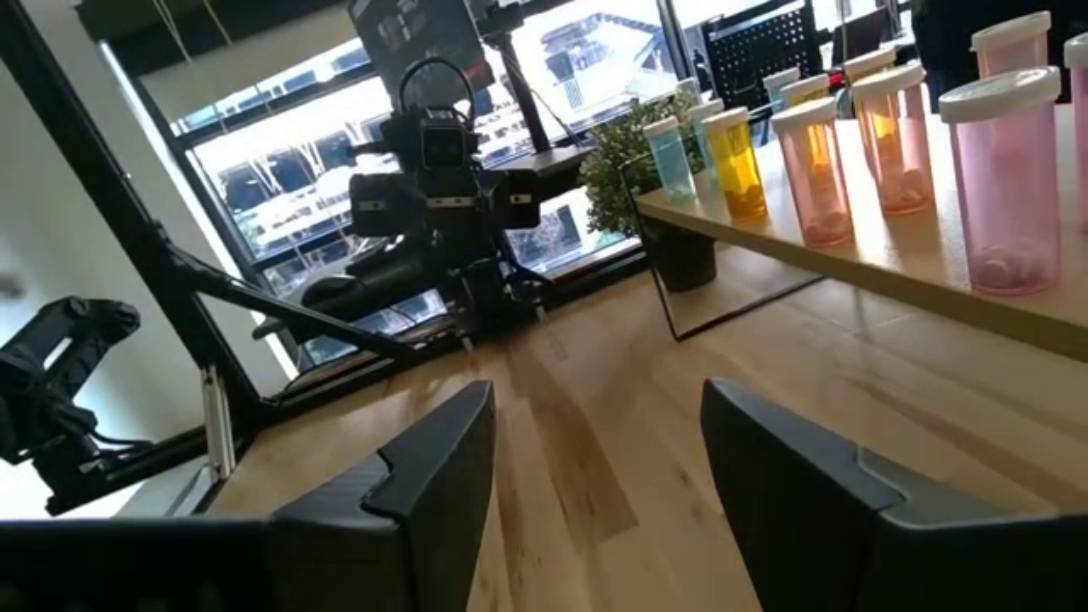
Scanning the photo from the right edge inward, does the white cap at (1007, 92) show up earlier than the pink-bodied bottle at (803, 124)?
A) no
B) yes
B) yes
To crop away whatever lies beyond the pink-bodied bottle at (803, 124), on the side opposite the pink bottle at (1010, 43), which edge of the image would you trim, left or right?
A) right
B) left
B) left
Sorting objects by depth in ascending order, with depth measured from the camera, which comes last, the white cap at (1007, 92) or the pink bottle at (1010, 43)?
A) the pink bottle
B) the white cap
A) the pink bottle
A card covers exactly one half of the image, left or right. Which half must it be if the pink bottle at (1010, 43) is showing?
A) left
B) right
A) left
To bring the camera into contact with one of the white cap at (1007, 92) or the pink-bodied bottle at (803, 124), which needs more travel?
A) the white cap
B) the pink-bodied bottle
B) the pink-bodied bottle
